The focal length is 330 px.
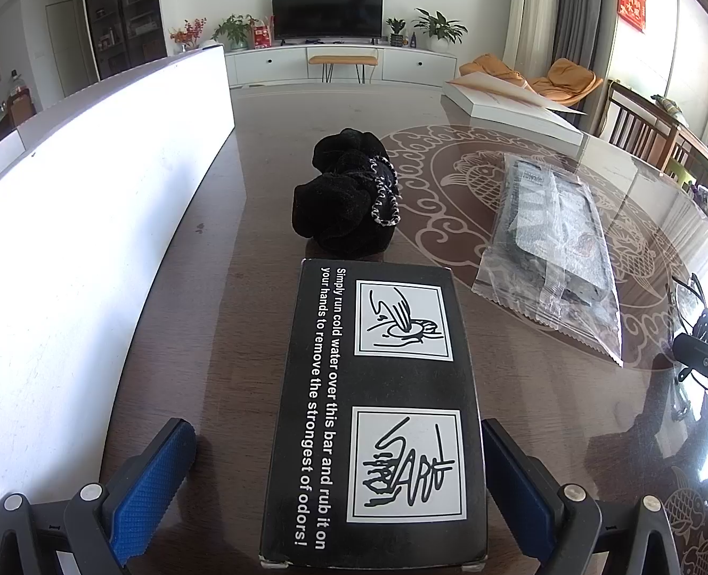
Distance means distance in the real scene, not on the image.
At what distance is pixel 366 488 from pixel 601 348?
0.510 ft

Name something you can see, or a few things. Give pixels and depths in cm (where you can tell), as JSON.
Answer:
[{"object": "black box", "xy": [377, 412], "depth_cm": 8.3}, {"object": "long white board", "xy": [47, 236]}, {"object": "dark glass-topped table", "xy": [254, 183]}, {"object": "black fuzzy scrunchie", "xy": [348, 194], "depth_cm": 14.4}]

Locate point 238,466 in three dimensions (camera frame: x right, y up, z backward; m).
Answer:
(-0.041, -0.063, -0.100)

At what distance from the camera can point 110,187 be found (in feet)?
0.367

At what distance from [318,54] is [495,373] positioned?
2.861 metres

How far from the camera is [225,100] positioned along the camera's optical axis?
28.5cm

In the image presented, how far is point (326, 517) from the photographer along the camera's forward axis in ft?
0.209

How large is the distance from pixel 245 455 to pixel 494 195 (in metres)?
0.245

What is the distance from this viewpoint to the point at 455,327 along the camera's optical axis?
0.343 feet

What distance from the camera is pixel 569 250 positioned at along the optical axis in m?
0.182

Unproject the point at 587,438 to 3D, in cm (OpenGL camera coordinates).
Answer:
(10.9, -6.3, -11.0)

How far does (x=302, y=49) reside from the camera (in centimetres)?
214.9

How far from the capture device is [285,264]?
17.1 centimetres

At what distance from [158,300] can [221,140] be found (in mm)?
204

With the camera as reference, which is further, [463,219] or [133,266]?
[463,219]

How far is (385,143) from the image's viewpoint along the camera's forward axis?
290 millimetres

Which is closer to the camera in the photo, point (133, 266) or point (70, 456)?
point (70, 456)

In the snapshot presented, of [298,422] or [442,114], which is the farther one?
[442,114]
